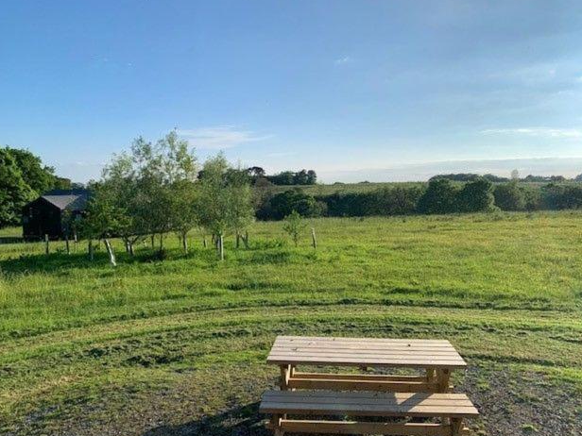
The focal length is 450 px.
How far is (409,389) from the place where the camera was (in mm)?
4863

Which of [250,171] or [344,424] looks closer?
[344,424]

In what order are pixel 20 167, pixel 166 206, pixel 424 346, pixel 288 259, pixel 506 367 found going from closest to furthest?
pixel 424 346 → pixel 506 367 → pixel 288 259 → pixel 166 206 → pixel 20 167

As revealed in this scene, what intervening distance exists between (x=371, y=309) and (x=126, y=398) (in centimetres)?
544

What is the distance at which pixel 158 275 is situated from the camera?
44.5ft

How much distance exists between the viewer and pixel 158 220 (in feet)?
58.3

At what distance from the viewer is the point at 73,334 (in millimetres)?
8122

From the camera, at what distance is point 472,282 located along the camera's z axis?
1153 cm

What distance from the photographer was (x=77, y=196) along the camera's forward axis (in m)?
32.9

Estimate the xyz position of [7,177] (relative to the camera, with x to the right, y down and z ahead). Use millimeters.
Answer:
(-26489, -3742, 41668)

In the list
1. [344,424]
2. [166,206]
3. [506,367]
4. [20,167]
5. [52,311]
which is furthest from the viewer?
[20,167]

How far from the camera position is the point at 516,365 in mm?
6248

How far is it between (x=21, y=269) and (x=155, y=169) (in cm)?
607

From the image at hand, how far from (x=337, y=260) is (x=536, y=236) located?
495 inches

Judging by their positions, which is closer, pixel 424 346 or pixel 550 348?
pixel 424 346

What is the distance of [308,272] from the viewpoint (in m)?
12.9

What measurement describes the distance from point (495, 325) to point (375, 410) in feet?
16.2

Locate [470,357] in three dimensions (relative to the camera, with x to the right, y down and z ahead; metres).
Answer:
(2.63, 2.04, 6.58)

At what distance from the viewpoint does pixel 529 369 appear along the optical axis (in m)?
6.12

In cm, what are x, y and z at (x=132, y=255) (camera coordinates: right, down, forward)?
(-641, 151, 1813)

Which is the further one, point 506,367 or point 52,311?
point 52,311

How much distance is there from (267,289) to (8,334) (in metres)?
5.46

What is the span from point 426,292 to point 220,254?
8538 mm
